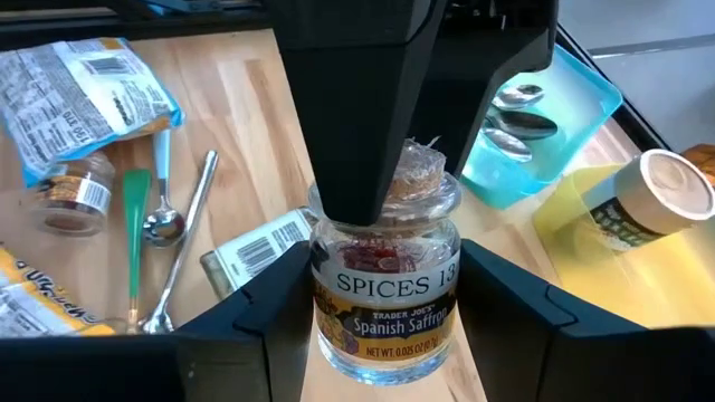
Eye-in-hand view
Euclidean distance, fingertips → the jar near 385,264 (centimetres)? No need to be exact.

3 cm

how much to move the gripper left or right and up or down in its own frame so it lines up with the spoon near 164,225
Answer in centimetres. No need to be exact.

Left by 15 cm, down by 6 cm

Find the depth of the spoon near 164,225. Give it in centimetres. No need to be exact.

27 cm

